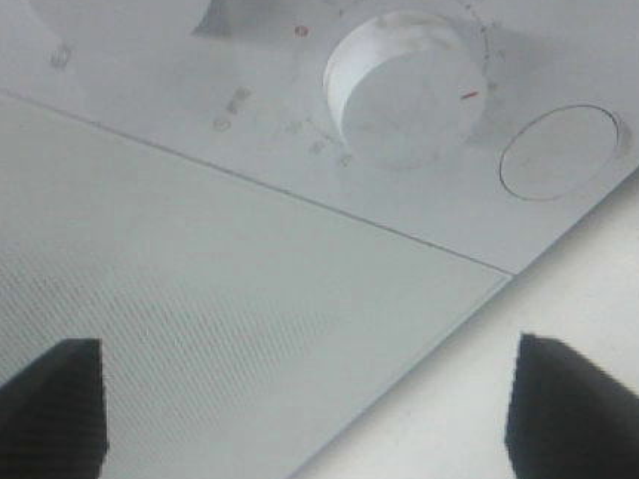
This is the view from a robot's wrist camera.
Prompt: What distance separates the surface at (x=301, y=396) from the surface at (x=212, y=193) (cm)?
Response: 11.2cm

Prompt: Judging from the image, how far is the surface at (x=436, y=224) from the surface at (x=37, y=223) (cm)?
Response: 11.6cm

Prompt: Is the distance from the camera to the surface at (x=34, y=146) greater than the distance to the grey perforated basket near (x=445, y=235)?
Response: There isn't a grey perforated basket in this view.

Prompt: Which is farther out, the surface at (x=408, y=45) or the frosted door near (x=54, y=275)?
Response: the frosted door near (x=54, y=275)

